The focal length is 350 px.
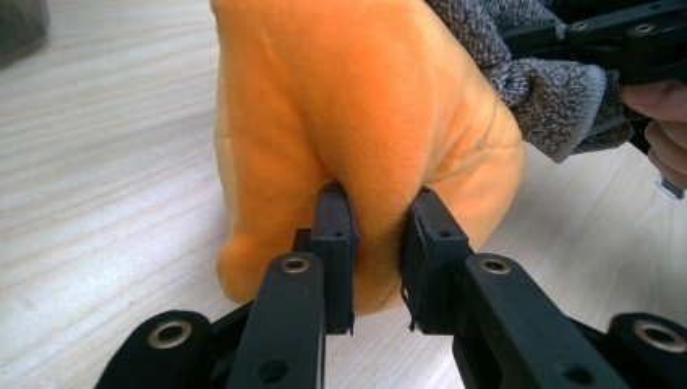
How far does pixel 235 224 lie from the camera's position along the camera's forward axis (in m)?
0.107

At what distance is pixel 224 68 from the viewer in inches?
3.61

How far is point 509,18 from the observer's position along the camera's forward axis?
0.513 feet

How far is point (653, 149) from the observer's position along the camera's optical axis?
18.6 centimetres

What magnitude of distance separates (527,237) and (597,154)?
6.65 inches

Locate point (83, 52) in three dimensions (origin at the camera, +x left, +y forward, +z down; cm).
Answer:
(14.0, 18.7, -7.6)

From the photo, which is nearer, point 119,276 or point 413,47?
point 413,47

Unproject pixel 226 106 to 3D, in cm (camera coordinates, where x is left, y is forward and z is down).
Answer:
(3.2, 9.4, -2.4)

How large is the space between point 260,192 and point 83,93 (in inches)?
5.45

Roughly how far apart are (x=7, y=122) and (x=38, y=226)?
0.183ft

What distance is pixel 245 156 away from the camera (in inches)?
3.78

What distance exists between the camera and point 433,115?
0.087m

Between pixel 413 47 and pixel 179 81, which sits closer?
pixel 413 47

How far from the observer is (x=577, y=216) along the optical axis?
258mm

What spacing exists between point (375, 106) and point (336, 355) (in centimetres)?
10.6

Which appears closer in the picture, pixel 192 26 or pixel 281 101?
pixel 281 101

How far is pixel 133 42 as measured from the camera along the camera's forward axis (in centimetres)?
20.4

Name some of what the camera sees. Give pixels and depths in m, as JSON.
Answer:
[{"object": "orange cloth", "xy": [357, 114], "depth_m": 0.085}]
